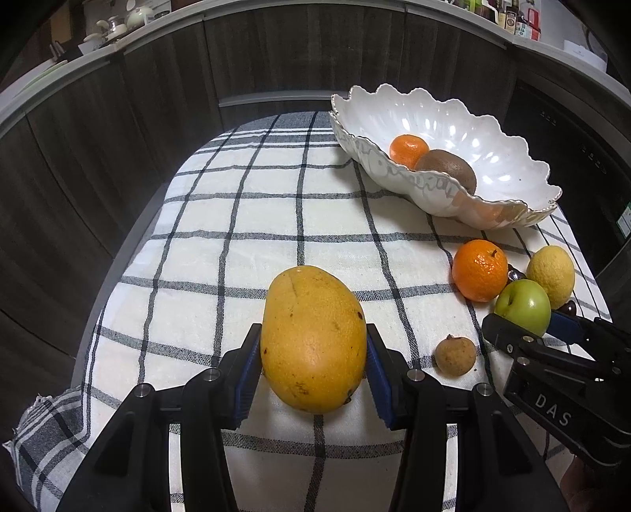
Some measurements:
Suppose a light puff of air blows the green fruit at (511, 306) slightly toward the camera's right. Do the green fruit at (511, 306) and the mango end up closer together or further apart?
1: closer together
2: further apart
2

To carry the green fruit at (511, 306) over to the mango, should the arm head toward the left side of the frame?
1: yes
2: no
1

